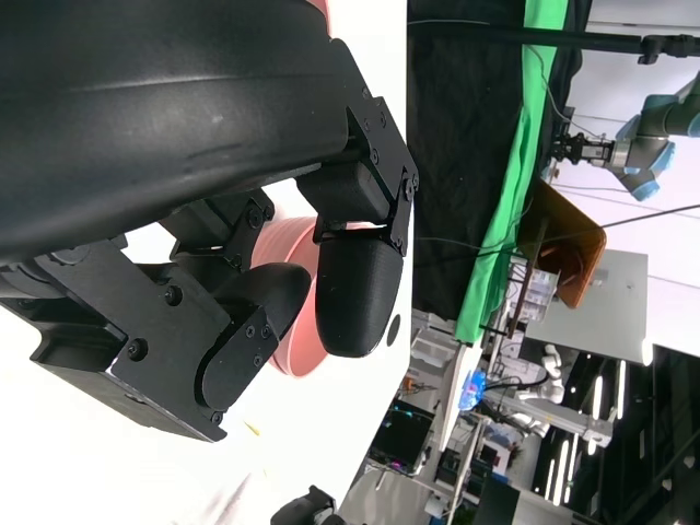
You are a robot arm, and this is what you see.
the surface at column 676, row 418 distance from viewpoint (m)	4.288
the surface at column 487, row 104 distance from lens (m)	0.797
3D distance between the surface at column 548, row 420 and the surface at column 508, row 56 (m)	2.407
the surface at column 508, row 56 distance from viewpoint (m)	0.735
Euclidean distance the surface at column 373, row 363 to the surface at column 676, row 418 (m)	4.997
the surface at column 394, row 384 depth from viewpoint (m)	0.851
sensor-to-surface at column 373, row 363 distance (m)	0.689
